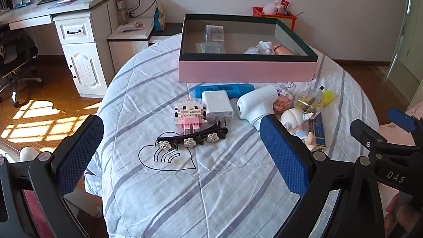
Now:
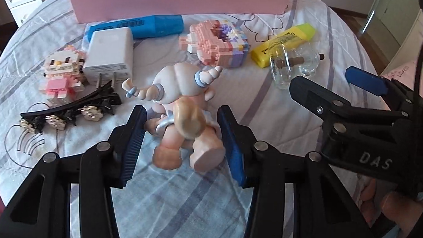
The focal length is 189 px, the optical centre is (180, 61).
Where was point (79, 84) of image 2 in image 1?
[206, 121]
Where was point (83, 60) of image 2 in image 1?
[205, 108]
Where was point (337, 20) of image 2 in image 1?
[349, 80]
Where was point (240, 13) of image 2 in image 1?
[284, 82]
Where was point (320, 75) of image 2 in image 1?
[332, 119]
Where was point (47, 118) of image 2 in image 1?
[185, 140]
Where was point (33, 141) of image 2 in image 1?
[169, 154]
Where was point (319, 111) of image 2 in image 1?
moved
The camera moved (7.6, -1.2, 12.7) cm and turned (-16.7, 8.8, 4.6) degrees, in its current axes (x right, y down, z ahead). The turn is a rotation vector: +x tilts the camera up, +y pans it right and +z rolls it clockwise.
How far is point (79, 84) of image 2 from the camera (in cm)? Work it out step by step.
Same point in image 1: (206, 121)
Lens distortion: too large to triangulate
Depth ≈ 13.1 cm
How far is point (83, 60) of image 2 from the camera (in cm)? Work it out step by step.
Same point in image 1: (205, 108)
Lens distortion: too large to triangulate
Depth ≈ 14.3 cm
